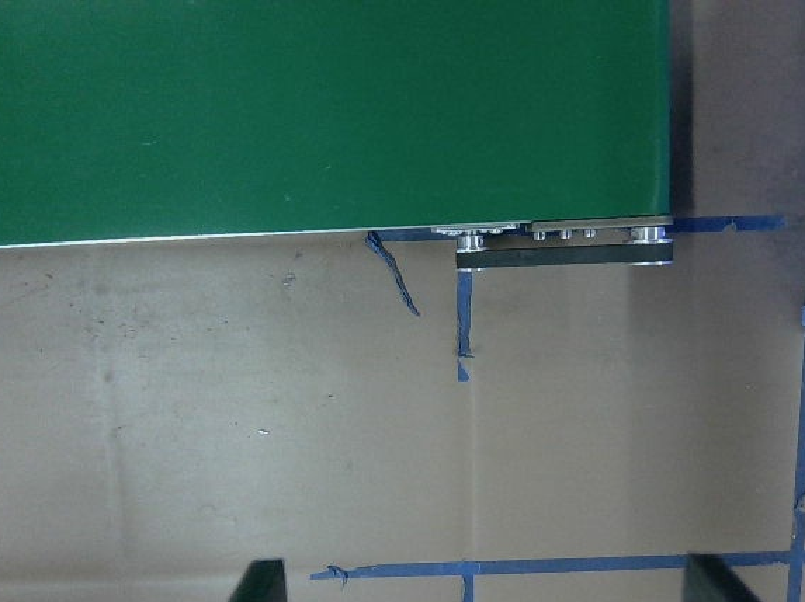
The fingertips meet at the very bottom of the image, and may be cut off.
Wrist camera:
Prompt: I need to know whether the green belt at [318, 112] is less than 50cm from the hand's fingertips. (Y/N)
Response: Y

